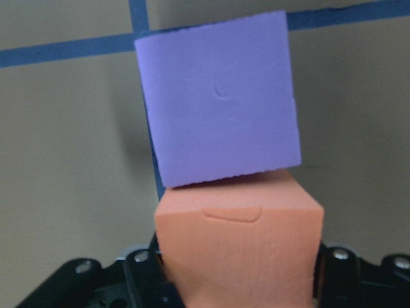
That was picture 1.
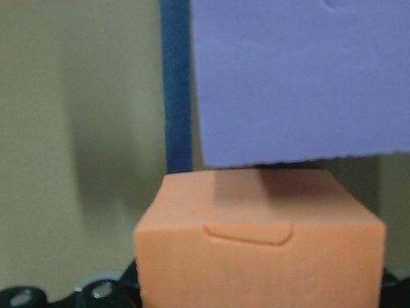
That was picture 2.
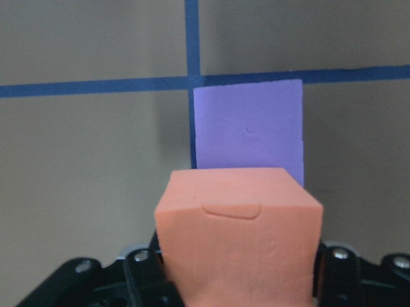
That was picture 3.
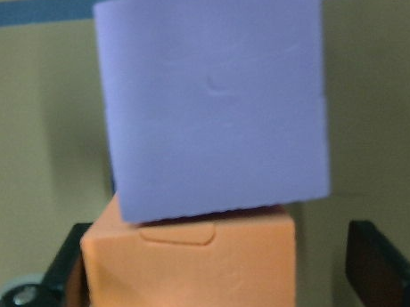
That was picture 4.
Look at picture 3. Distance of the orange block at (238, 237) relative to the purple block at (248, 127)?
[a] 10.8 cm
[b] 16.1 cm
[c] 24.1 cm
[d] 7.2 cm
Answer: d
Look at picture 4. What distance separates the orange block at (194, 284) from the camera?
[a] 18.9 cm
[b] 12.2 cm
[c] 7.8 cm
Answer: b
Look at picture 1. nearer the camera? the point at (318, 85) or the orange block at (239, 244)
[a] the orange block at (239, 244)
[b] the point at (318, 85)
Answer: a
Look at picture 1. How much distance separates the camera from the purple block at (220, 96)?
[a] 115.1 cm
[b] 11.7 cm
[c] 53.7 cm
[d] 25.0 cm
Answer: b
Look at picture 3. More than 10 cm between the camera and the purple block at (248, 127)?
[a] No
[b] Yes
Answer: b
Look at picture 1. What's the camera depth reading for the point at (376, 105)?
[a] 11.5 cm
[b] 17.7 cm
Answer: b
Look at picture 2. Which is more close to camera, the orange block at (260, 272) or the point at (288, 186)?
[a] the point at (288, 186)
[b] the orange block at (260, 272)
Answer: b
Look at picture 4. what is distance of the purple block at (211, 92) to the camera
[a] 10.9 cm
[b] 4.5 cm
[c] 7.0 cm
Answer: a
